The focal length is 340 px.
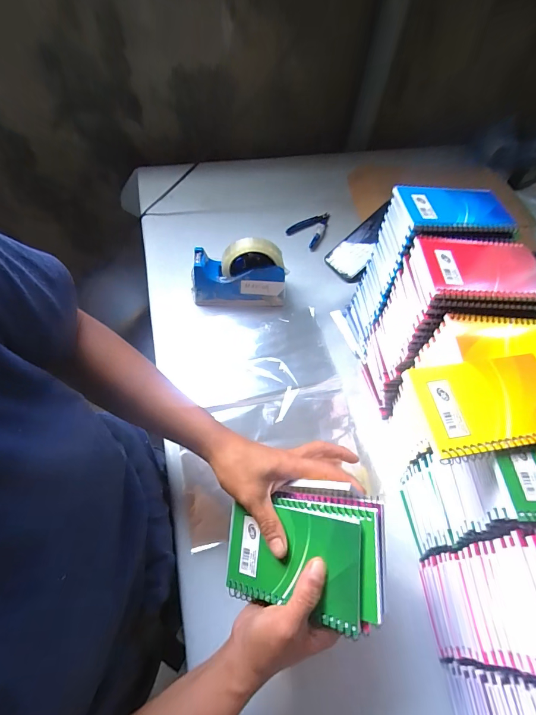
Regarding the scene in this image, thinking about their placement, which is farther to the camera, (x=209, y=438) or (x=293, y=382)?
(x=293, y=382)

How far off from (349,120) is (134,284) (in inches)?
32.27

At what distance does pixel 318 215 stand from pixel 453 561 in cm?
66.3

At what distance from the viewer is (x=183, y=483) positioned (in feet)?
1.476

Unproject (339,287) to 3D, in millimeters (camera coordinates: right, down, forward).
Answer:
(135, -133, 641)

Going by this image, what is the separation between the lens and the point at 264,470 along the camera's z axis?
32.4 cm

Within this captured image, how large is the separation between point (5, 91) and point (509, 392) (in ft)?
3.480

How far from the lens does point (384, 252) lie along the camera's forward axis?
50.8cm

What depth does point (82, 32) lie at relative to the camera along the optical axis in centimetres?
65.2

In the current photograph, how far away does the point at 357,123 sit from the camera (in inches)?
39.70

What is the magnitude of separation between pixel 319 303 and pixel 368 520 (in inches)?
16.22

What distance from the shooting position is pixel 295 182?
2.707ft

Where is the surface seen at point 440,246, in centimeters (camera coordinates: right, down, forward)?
(19.3, -12.4, 37.7)

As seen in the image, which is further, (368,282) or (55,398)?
(368,282)

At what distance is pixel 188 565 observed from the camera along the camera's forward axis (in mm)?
381

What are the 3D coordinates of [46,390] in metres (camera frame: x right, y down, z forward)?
(-0.159, 0.024, 0.242)

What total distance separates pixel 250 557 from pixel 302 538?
0.194ft

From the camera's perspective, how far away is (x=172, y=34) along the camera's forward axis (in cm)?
66.8

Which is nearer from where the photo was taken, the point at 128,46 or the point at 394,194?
the point at 394,194

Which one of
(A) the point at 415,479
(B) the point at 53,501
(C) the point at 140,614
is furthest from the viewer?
(A) the point at 415,479

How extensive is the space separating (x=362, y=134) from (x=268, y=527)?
1.138 metres

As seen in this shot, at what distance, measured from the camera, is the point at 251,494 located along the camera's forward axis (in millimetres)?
314

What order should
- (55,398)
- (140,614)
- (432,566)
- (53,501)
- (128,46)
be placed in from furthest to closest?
(128,46)
(432,566)
(140,614)
(55,398)
(53,501)
